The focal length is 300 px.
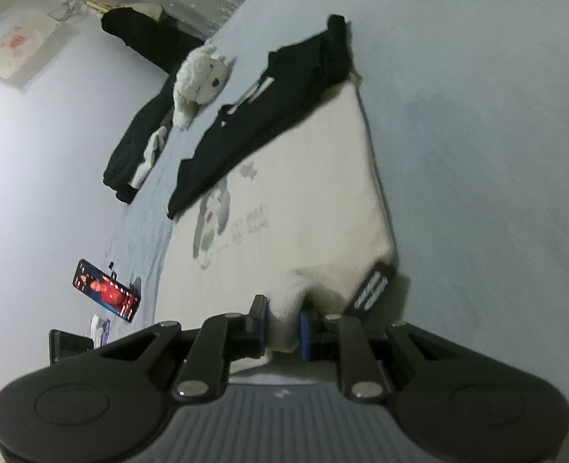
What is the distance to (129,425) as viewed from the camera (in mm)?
40

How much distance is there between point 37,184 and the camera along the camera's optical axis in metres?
1.523

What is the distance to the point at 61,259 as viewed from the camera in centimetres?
158.6

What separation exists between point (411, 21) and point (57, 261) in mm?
2165

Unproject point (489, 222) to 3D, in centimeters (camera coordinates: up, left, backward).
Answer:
(0.5, -10.2, -12.2)

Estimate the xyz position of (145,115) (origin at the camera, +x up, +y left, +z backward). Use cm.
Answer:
(46.0, 54.7, -102.5)

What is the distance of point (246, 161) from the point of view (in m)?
0.349

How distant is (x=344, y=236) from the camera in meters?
0.190

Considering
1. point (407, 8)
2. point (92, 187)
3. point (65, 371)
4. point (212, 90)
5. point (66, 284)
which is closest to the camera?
point (65, 371)

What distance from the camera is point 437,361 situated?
61 mm

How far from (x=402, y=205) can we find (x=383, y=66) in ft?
0.466

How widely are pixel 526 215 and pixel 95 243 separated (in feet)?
7.177

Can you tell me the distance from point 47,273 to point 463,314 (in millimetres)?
2171

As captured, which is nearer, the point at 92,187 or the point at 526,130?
the point at 526,130

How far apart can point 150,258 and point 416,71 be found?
22.27 inches

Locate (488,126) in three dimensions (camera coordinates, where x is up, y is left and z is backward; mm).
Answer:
(60, -118, -134)

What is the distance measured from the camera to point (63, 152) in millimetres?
1674

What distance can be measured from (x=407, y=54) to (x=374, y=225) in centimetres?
15.8

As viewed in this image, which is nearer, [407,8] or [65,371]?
[65,371]

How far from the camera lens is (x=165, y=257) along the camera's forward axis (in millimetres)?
491

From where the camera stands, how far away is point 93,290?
522mm

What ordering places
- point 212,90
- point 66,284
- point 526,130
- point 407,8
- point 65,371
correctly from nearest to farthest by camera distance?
point 65,371, point 526,130, point 407,8, point 212,90, point 66,284
